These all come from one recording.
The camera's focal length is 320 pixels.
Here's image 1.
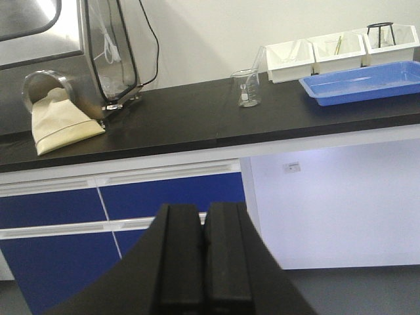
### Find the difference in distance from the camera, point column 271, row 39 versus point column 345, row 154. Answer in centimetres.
24.4 centimeters

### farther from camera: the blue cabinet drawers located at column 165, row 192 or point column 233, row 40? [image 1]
point column 233, row 40

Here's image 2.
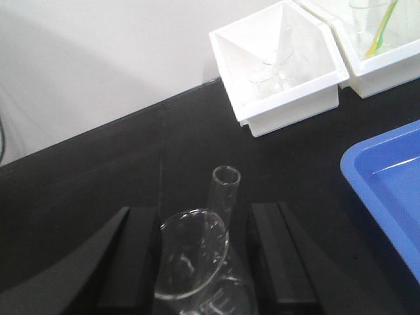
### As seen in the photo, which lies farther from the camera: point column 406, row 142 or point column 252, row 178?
point column 252, row 178

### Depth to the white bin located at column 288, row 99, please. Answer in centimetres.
43.8 centimeters

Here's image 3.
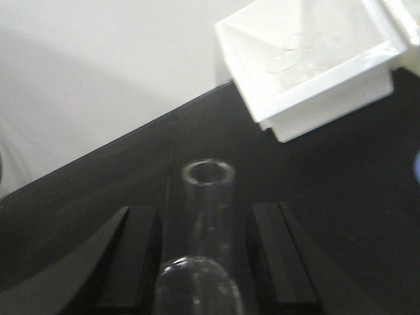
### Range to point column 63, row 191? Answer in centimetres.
60.7 centimeters

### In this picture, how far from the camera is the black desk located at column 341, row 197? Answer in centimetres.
28.6 centimeters

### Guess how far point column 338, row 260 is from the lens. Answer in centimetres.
24.5 centimeters

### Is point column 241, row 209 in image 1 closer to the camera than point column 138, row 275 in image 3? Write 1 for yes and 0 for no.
0

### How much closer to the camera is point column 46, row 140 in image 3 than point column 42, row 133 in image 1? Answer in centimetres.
24.0 centimeters

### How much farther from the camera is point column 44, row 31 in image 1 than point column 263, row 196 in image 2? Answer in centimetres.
53.5 centimeters

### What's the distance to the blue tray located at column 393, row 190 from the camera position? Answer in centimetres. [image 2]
33.7 centimeters

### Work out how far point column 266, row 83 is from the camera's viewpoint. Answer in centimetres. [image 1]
118.1 centimeters

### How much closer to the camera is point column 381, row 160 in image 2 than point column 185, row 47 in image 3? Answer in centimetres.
23.0 centimeters

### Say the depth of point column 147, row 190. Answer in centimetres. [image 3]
45.9 centimeters

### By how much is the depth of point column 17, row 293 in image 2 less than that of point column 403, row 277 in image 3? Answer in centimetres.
14.8 centimeters

